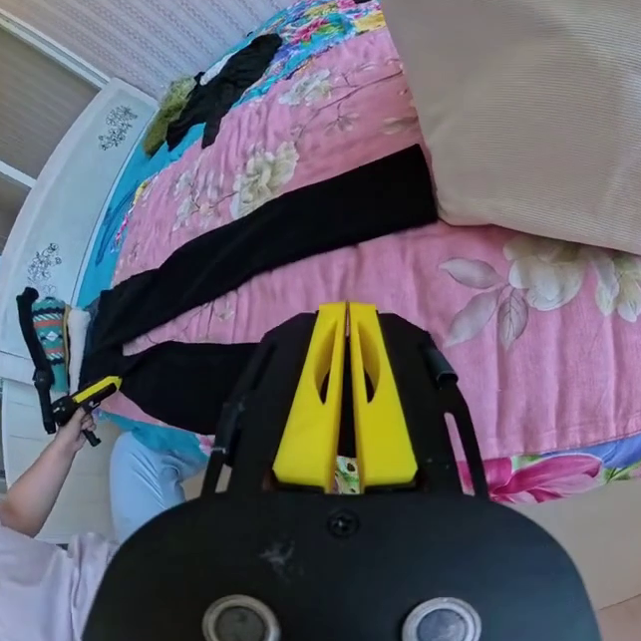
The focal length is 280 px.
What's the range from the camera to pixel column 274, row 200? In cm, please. 41.4 centimetres
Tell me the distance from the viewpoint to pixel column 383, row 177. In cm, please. 31.3 centimetres
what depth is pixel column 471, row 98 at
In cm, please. 15.8 centimetres
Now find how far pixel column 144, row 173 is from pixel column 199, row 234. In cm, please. 93.3 centimetres
